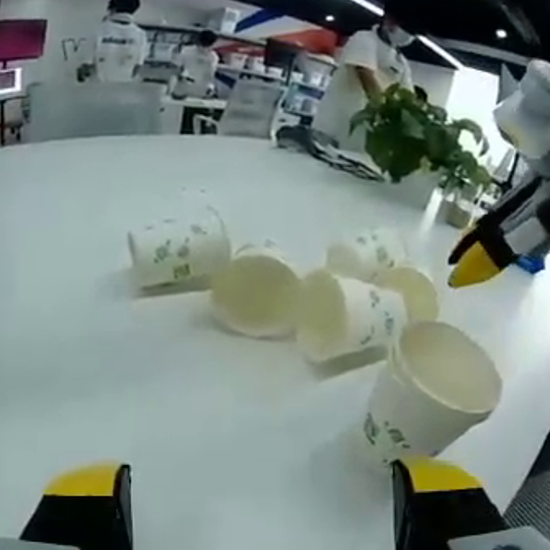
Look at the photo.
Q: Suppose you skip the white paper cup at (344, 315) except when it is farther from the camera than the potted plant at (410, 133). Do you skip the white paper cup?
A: yes
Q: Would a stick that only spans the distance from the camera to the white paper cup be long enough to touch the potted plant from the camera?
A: no
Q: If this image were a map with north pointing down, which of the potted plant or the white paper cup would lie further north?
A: the white paper cup
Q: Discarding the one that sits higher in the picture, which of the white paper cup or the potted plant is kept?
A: the white paper cup
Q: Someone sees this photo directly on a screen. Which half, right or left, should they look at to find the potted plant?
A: right
